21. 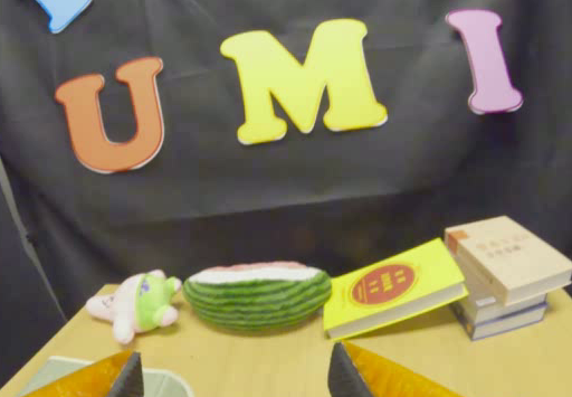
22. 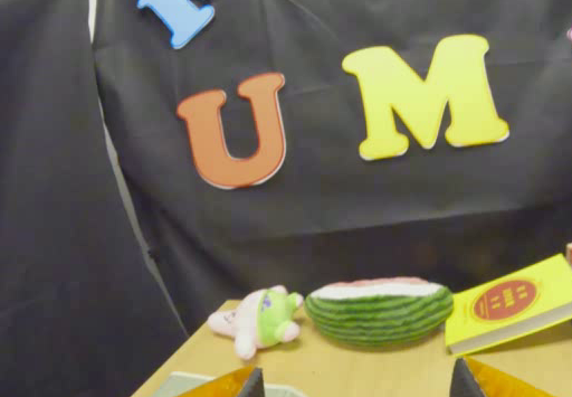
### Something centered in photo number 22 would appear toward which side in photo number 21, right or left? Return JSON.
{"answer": "left"}

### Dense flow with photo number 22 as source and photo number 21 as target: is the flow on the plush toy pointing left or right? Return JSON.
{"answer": "left"}

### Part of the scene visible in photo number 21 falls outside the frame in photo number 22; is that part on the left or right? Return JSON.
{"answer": "right"}

